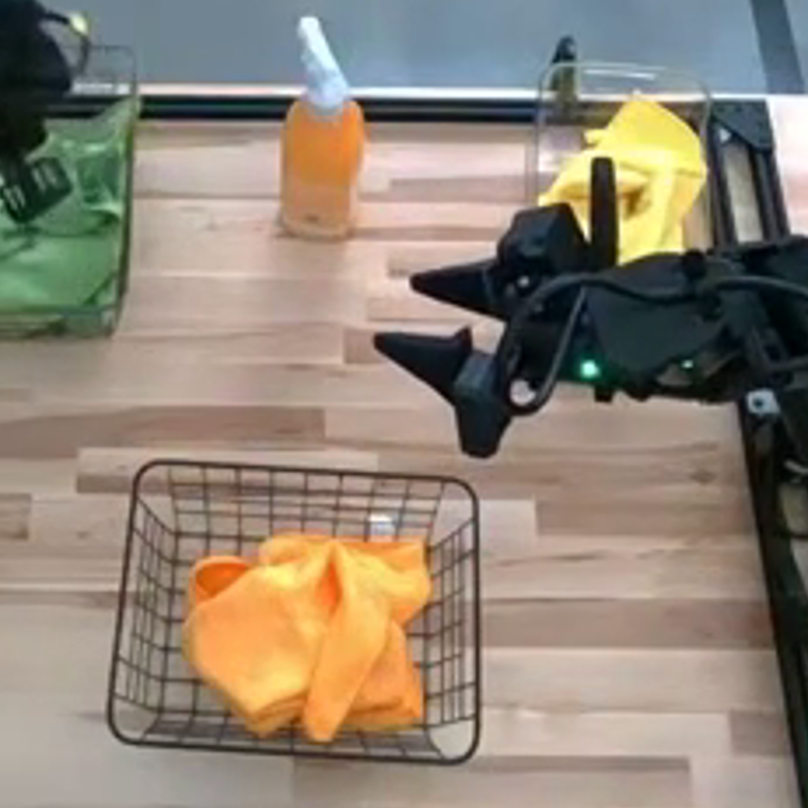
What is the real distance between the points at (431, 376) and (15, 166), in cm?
40.1
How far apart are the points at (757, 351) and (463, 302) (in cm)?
20.4
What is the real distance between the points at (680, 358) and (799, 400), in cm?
44.1
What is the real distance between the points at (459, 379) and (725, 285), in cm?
14.7
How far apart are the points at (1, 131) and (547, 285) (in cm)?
47.7
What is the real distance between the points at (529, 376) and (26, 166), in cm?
43.8
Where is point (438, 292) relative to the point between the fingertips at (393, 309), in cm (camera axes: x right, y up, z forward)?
3.2, 1.1, 1.4
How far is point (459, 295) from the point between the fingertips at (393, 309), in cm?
4.7
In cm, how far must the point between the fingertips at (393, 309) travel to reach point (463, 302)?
5.0
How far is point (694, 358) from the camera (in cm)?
55.0
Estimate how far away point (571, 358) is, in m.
0.65
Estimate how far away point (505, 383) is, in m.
0.62
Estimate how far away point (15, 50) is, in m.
0.88
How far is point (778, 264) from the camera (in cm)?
60.7
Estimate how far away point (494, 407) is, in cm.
61.3
